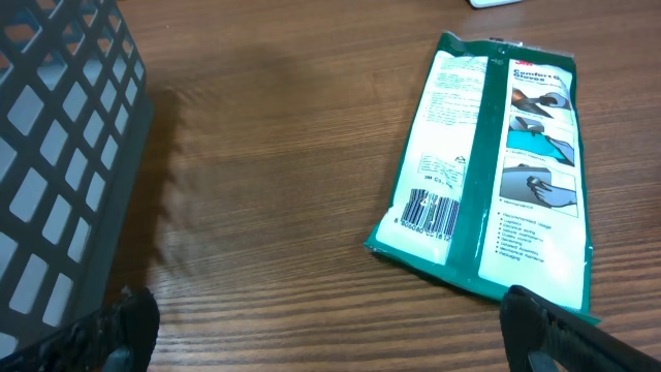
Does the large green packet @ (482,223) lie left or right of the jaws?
Hmm, right.
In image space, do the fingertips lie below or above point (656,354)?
In the 2D image, the fingertips are above point (656,354).
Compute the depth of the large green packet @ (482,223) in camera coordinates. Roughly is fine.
Around 9 in.
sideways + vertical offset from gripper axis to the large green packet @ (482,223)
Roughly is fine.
Move the gripper 4 in right and 2 in down.
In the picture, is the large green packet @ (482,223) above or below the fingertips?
In the picture, the large green packet @ (482,223) is above the fingertips.
